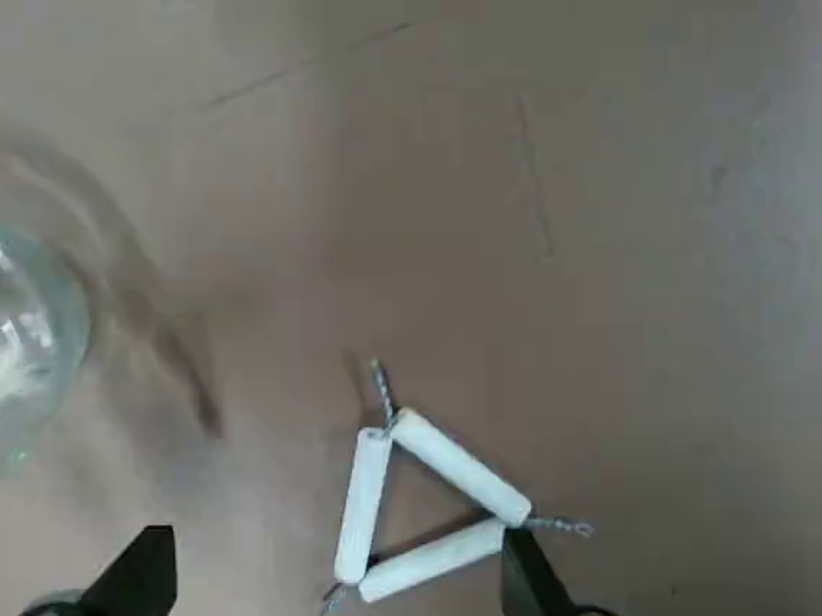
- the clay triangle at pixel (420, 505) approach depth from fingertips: 1.6 in
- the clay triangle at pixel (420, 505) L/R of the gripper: right
